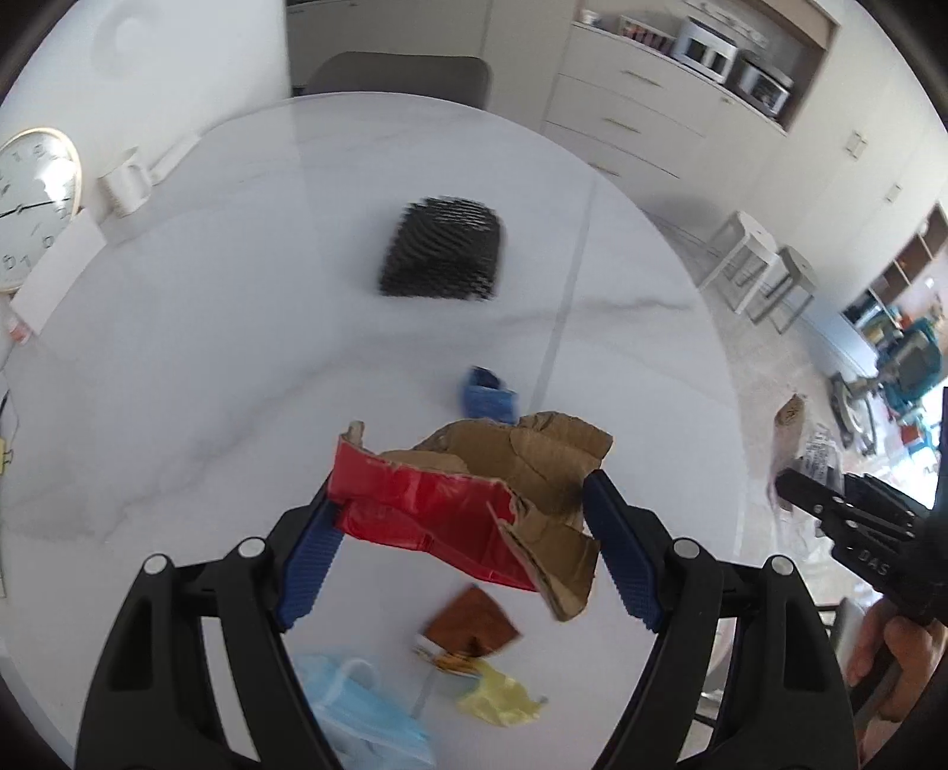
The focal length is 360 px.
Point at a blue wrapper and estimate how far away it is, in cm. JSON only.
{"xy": [488, 400], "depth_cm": 27.9}
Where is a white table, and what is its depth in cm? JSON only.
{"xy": [236, 355], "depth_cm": 28.2}
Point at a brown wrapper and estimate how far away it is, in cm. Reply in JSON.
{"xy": [471, 625], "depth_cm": 20.3}
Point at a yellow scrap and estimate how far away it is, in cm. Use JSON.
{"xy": [497, 699], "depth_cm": 17.5}
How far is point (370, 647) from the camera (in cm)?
19.7
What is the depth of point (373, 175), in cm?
42.5
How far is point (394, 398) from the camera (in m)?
0.285
